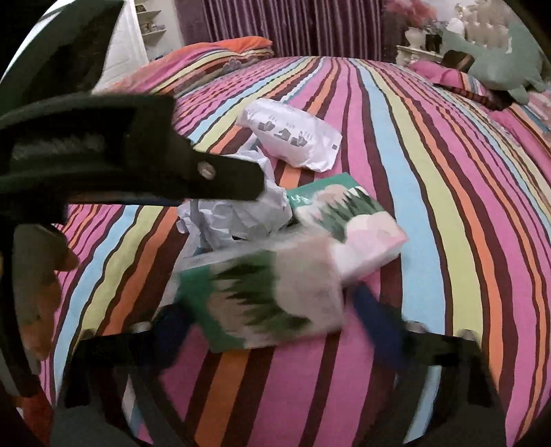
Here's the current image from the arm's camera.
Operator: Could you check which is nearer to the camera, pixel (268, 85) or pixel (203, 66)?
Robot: pixel (268, 85)
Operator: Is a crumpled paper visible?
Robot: yes
